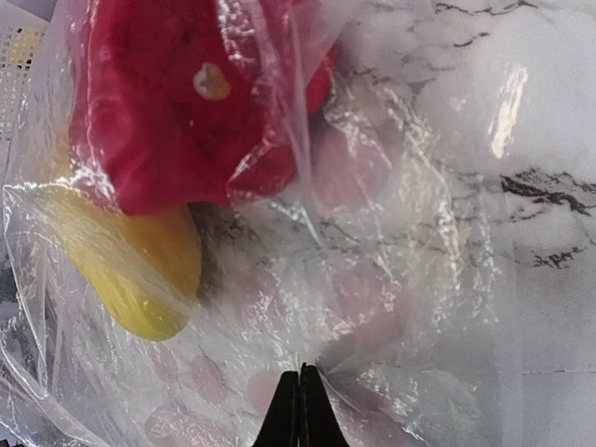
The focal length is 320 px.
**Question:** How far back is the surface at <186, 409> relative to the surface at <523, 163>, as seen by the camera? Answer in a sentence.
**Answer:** Depth difference is 0.087 meters.

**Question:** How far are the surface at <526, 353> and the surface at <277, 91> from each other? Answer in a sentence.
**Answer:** It comes to 0.095 meters.

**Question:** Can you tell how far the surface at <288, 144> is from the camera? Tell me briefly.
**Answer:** About 0.087 meters.

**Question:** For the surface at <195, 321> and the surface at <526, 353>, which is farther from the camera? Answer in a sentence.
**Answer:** That would be the surface at <195, 321>.

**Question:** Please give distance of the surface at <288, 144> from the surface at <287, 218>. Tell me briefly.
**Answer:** Estimated: 0.023 meters.

